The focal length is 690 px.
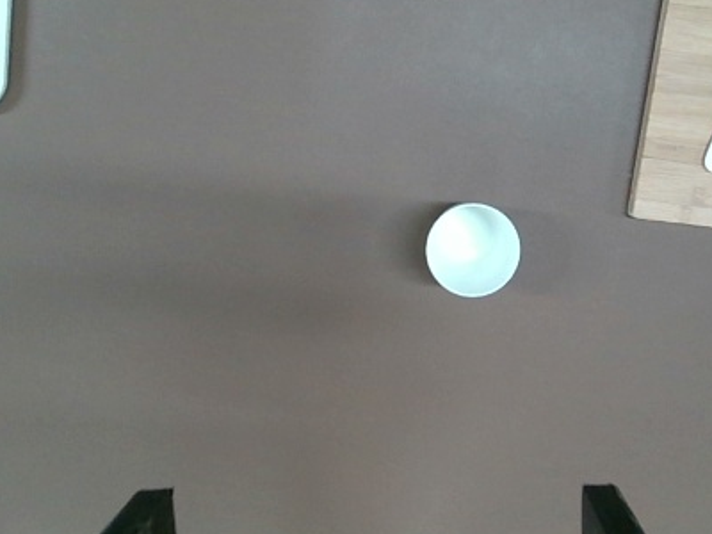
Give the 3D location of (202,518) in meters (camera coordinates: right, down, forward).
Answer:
(-0.153, 0.253, 0.717)

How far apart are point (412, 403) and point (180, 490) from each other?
9.81 inches

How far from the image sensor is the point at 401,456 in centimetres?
68.4

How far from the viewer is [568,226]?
620mm

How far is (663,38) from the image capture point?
564 millimetres

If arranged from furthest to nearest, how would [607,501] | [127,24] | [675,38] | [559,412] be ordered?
[559,412], [127,24], [675,38], [607,501]

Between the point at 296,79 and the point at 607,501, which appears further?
the point at 296,79

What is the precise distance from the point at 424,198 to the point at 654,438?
32.9cm

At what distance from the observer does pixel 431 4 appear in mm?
588

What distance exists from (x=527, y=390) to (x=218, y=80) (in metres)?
0.407

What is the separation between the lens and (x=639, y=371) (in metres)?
0.643

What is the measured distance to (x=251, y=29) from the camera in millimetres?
607

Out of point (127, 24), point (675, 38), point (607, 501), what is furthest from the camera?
point (127, 24)

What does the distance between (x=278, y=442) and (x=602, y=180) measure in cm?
39.9

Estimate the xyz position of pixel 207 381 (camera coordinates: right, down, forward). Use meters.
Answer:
(-0.141, 0.110, 0.683)

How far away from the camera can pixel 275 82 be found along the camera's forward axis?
2.018ft

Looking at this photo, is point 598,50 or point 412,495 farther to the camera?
point 412,495

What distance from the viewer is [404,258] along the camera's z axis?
640mm

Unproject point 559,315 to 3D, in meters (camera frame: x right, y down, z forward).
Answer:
(0.193, 0.046, 0.639)

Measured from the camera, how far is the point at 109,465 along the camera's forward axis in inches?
28.05

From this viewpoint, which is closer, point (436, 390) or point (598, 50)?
point (598, 50)

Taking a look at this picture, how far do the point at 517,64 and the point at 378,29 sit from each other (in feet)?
0.413

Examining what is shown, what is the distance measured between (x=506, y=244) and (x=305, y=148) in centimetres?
20.0
